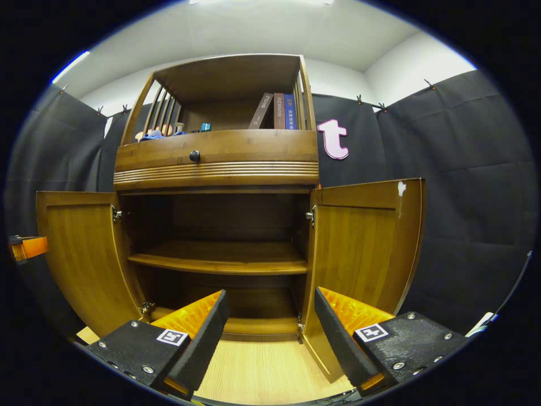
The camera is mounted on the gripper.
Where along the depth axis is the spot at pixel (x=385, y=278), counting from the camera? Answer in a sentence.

The distance between the lens and the spot at pixel (x=385, y=278) is 17.0 centimetres.

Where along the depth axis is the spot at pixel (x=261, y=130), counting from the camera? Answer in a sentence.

The distance between the lens and the spot at pixel (x=261, y=130) is 41.7 centimetres.

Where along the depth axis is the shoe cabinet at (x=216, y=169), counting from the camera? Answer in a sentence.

The distance between the lens and the shoe cabinet at (x=216, y=169) is 40.2 centimetres.

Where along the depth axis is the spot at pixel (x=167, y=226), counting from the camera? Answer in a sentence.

The distance between the lens and the spot at pixel (x=167, y=226) is 71.9 centimetres.

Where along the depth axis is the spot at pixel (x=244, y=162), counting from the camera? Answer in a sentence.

The distance between the lens and the spot at pixel (x=244, y=162) is 40.8 centimetres.

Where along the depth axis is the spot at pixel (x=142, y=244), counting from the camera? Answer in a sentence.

The distance between the lens and the spot at pixel (x=142, y=244) is 51.1 centimetres.

